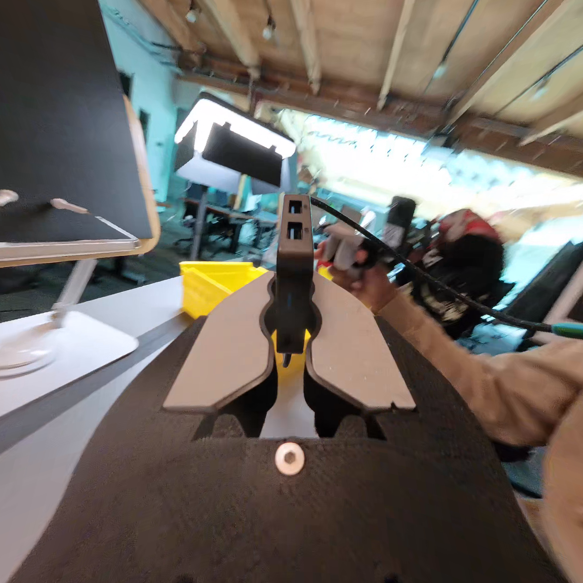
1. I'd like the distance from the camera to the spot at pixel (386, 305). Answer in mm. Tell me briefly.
Roughly 422 millimetres from the viewpoint.
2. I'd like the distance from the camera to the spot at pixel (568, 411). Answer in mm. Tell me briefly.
Roughly 331 millimetres from the viewpoint.
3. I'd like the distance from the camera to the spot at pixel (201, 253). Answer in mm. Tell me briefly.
Roughly 3476 millimetres from the viewpoint.
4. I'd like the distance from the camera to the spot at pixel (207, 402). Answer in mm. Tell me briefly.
Roughly 64 millimetres from the viewpoint.
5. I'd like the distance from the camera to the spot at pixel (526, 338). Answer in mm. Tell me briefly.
Roughly 656 millimetres from the viewpoint.
